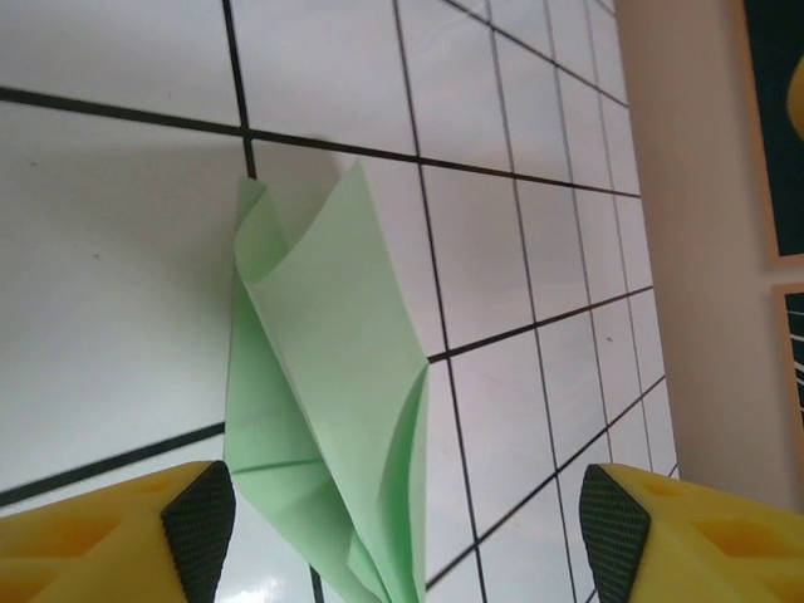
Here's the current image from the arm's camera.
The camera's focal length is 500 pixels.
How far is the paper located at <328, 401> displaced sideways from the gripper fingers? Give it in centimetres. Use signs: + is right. -3.0
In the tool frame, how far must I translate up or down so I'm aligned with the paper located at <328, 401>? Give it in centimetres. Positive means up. -4.8
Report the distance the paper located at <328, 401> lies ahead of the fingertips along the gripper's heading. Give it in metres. 0.089
